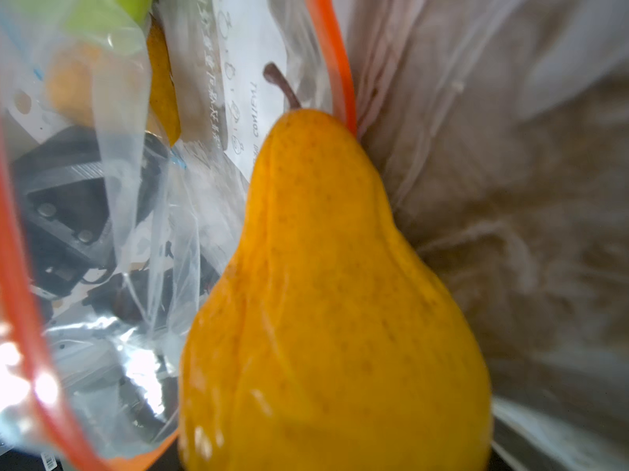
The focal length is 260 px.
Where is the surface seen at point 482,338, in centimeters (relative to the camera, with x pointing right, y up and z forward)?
(4.5, -2.5, 6.8)

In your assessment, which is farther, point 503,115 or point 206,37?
point 206,37

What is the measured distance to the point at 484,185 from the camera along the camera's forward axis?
53mm

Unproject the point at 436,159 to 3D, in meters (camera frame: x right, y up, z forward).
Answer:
(0.028, 0.016, 0.059)

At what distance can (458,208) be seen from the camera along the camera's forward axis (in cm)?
5.9

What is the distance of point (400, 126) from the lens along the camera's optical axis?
0.063 metres

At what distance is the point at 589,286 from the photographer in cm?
4.5

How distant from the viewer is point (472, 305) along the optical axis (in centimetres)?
6.7

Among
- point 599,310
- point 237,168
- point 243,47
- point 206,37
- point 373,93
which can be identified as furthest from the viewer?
point 237,168

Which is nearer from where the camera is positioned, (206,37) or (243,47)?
(243,47)

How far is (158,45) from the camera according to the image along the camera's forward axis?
0.575 feet

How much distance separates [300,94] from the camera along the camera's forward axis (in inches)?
3.49

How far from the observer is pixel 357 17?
0.061m

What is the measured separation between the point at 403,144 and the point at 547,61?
0.029 m

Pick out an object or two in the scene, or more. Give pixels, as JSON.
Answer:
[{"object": "yellow pear", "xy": [326, 306]}]

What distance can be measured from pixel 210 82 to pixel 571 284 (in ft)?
0.539

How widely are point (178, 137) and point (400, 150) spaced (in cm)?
22.1
